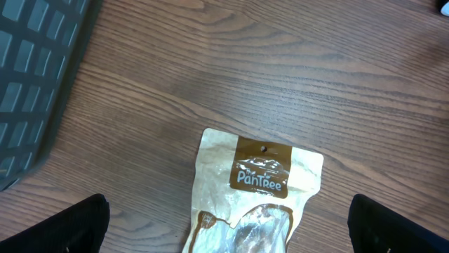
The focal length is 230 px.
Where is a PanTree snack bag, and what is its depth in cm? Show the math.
Pixel: (257, 176)
Edges: (193, 190), (303, 206)
Span in the image = √((303 − 193)² + (206 − 190)²) = 111 px
True span ≈ 13.7 cm
Distance = focal length × true span / span in the image = 230 × 13.7 / 111 = 28.4 cm
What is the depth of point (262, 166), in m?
0.272
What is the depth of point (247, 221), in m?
0.270
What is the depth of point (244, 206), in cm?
26.6
